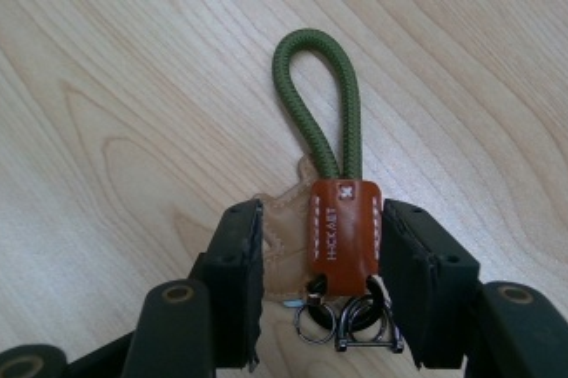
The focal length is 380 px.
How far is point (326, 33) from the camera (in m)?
0.150
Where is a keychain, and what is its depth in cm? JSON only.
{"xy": [344, 213], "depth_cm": 13.0}
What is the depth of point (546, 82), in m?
0.153
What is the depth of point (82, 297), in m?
0.148
